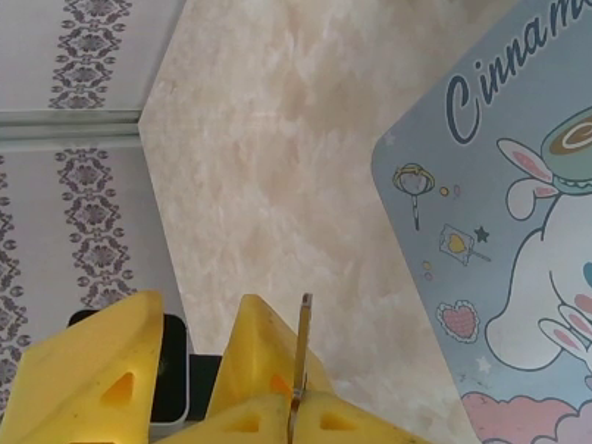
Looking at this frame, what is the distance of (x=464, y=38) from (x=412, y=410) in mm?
218

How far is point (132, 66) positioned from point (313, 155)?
407 mm

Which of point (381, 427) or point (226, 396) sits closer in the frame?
point (381, 427)

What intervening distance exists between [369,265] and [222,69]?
0.839 feet

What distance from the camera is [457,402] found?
1.057 feet

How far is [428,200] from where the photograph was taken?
0.217 metres

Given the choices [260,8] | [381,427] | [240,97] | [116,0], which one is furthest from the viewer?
[116,0]

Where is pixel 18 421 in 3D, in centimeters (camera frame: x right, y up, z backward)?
(-4.9, -3.5, -10.1)

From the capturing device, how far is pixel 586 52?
0.158 metres

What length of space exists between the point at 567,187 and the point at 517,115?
28 mm

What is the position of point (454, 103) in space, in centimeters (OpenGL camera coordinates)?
(5.5, 4.1, -20.0)

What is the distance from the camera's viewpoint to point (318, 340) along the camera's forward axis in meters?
0.441

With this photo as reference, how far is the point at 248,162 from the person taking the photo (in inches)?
19.98

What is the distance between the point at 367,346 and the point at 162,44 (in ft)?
1.556

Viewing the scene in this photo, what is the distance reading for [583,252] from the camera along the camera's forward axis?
0.167 m

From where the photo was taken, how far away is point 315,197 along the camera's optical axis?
16.65 inches

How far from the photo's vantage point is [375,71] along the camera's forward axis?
0.349 metres

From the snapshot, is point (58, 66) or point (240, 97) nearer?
point (240, 97)

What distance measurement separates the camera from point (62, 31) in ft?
2.083

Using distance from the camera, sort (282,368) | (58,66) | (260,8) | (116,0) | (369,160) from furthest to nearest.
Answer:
(58,66) → (116,0) → (260,8) → (369,160) → (282,368)

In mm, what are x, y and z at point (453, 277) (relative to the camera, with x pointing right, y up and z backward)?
(57, -20, -212)

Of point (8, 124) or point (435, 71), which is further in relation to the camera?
point (8, 124)

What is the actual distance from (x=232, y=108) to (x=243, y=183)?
0.069 meters
